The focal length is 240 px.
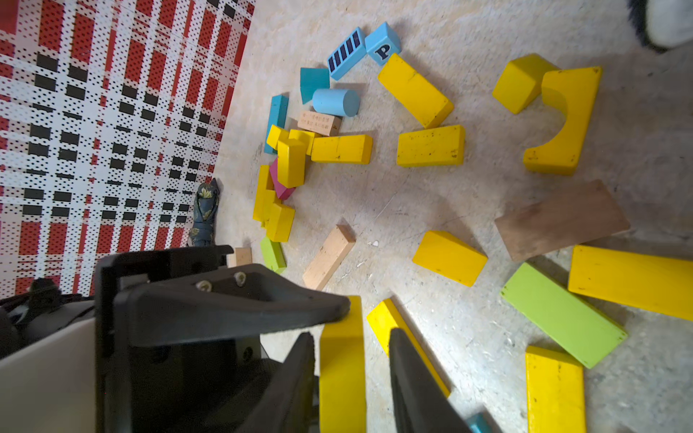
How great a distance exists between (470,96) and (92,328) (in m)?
0.293

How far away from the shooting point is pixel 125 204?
541mm

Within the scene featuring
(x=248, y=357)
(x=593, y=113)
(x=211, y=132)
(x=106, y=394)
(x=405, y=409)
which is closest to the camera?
(x=405, y=409)

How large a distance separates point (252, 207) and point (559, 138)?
1.428ft

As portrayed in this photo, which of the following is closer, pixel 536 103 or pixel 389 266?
pixel 536 103

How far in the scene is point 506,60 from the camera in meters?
0.206

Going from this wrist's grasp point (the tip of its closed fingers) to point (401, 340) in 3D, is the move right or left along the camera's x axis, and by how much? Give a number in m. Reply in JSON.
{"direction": "right", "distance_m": 0.019}

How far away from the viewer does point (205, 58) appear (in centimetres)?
54.3

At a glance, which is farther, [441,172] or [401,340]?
[441,172]

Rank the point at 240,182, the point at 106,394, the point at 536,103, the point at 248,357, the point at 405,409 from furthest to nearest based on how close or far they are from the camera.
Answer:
the point at 240,182, the point at 536,103, the point at 248,357, the point at 106,394, the point at 405,409

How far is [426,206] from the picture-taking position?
0.239m

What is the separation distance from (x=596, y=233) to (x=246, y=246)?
1.525 feet

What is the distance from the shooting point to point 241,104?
523mm

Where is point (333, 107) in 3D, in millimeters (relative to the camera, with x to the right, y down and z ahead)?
(-19, -123, 302)

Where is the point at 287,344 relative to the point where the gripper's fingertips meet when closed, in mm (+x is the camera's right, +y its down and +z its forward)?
(-90, 128, 258)

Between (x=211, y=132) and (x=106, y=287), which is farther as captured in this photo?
(x=211, y=132)

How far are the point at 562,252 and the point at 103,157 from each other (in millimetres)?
732

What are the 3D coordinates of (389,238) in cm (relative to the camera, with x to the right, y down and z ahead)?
(4.5, 2.5, 26.2)

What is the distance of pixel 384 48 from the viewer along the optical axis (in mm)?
265

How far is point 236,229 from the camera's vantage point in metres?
0.487

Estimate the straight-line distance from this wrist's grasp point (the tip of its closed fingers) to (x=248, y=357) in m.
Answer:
0.079

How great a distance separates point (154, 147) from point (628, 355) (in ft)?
2.469

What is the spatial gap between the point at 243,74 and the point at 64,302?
51.5cm

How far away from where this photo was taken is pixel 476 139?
0.215m

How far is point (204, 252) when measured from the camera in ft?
0.462

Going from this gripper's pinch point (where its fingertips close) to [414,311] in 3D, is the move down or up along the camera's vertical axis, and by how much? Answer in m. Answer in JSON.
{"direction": "down", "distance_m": 0.039}

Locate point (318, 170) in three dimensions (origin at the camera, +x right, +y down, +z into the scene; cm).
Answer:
(-4.2, -5.7, 34.5)
